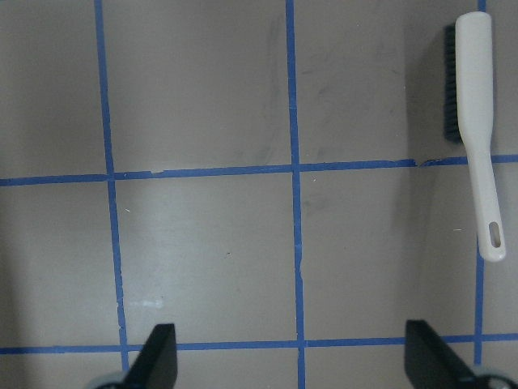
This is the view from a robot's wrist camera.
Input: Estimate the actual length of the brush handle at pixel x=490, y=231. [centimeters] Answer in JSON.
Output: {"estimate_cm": 12.5}
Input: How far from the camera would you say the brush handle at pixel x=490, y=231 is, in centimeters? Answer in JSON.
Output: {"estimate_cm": 40.7}
